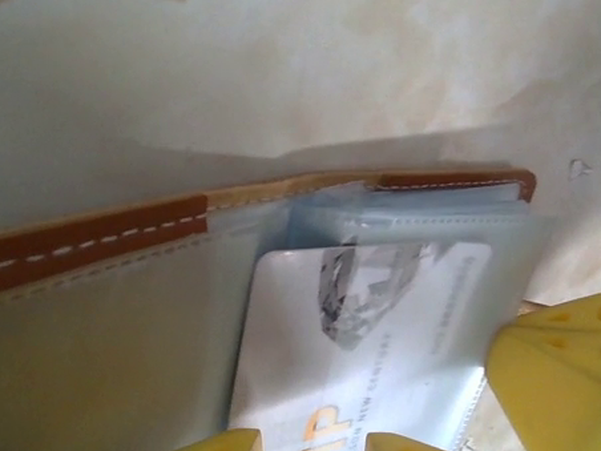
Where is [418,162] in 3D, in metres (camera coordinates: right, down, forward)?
(0.025, -0.013, 0.114)

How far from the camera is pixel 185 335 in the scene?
0.090m

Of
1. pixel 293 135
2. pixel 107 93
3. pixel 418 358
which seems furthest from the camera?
pixel 418 358

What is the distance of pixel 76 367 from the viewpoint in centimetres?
7.8

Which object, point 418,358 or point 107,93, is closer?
point 107,93

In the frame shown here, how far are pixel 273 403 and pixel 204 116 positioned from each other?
0.053 metres

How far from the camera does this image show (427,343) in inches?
4.48

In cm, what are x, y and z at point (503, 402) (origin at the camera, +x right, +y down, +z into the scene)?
(4.9, 4.3, 12.2)

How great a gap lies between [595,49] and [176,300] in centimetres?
12.7

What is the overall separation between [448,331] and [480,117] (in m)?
0.050

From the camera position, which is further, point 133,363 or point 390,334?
point 390,334

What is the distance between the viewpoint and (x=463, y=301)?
0.376 feet

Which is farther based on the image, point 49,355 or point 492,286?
point 492,286

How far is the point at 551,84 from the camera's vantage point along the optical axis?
13.3 cm

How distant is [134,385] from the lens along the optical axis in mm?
86

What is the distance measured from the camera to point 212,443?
0.081 m

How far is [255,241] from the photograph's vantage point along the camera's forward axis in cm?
9.3

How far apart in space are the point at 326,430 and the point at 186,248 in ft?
0.170

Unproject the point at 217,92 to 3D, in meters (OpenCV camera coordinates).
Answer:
(-0.012, -0.020, 0.079)

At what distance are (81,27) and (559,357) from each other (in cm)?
10.6

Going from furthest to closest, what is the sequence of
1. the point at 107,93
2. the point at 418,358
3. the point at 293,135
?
the point at 418,358, the point at 293,135, the point at 107,93

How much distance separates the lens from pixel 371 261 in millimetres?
95
